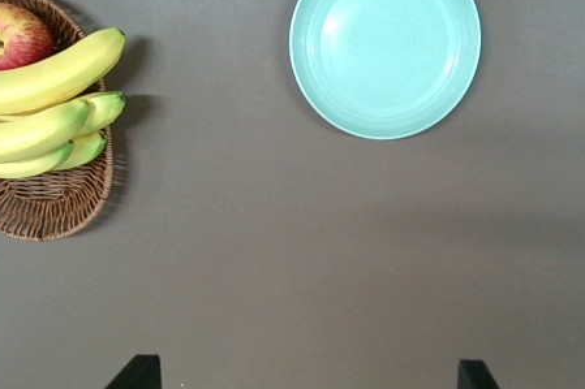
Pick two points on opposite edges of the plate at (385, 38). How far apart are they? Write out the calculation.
Physical size ≈ 19.8 cm
Edge pixels: (289, 40), (480, 40)
Size in the image = 480 - 289 = 191 px
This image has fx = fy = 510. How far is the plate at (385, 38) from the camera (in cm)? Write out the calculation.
Distance = focal length * physical size / size in the image = 510 * 19.8 / 191 = 52.9 cm
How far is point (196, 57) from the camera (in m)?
0.556
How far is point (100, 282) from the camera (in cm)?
63.5
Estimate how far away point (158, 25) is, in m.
0.548
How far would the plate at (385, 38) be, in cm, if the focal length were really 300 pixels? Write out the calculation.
Distance = focal length * physical size / size in the image = 300 * 19.8 / 191 = 31.1 cm
